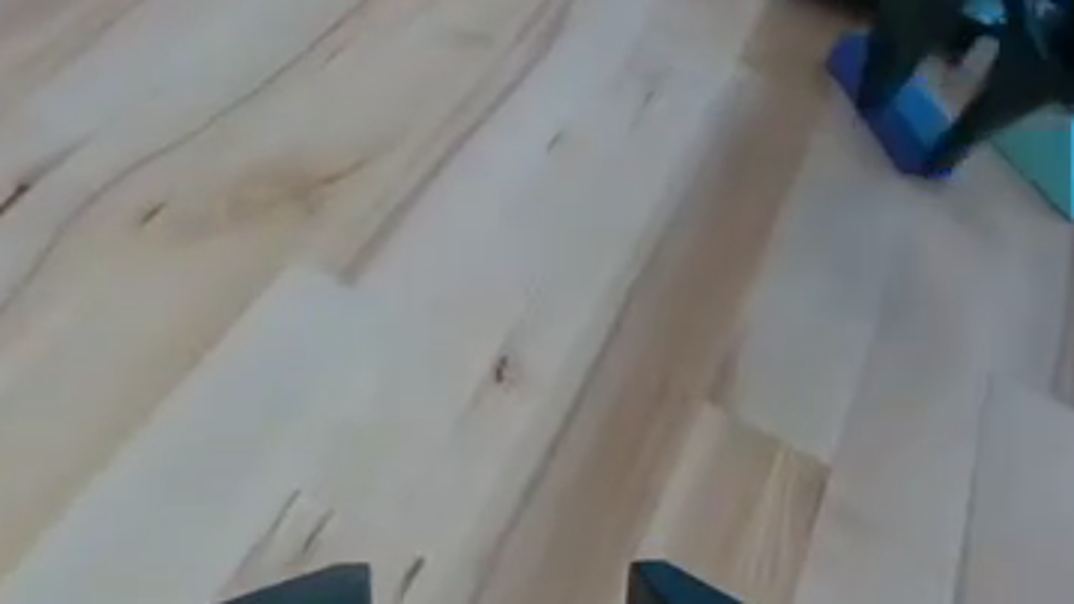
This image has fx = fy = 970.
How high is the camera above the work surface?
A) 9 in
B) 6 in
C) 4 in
A

